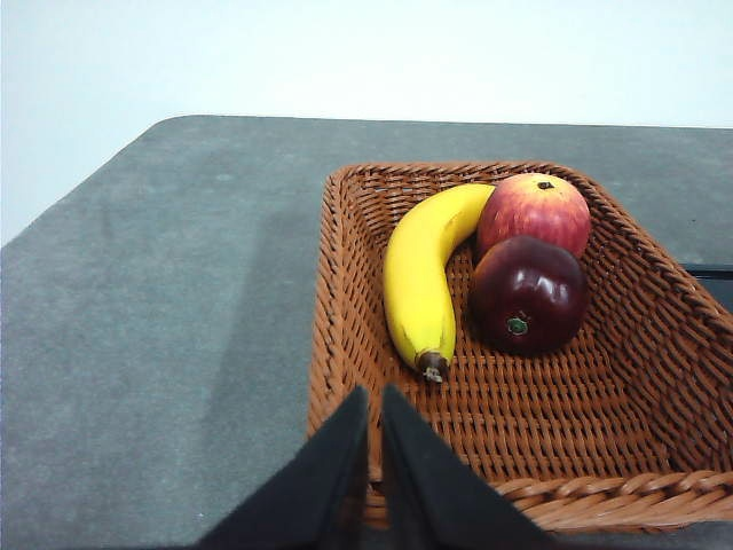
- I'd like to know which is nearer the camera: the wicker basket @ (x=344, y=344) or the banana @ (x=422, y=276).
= wicker basket
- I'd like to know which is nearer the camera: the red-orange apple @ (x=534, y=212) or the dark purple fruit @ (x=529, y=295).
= dark purple fruit
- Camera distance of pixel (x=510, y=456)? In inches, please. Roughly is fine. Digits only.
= 9
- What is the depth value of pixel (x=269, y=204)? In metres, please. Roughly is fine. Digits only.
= 0.47
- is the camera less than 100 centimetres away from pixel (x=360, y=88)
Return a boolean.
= True
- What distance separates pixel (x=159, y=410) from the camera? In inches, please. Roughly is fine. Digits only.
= 11
